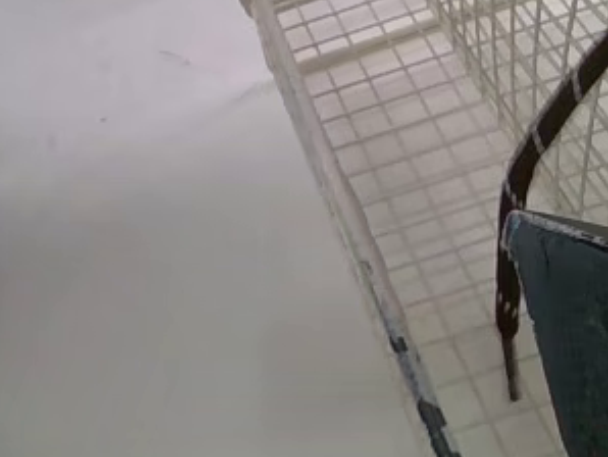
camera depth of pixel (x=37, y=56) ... 37.4 centimeters
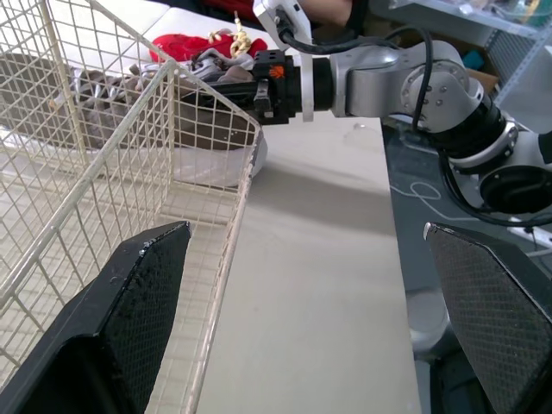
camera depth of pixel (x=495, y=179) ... 32.6 centimeters
